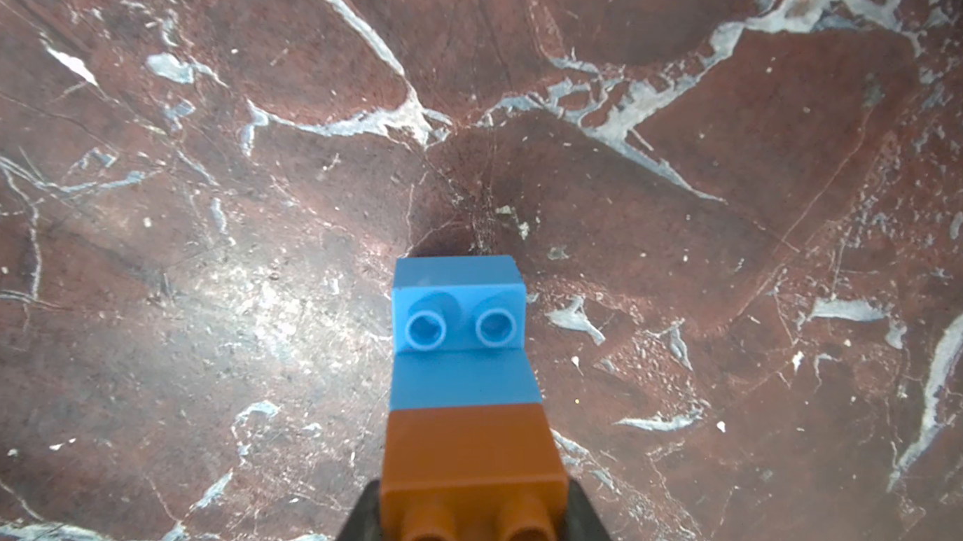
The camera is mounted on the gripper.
Relative to the jaws, the side-to-side position of the orange brick near (466, 443) is 1 mm to the left.
The TCP, moving up or down in the tool frame to center on the orange brick near (466, 443), needs to go 19 mm up.
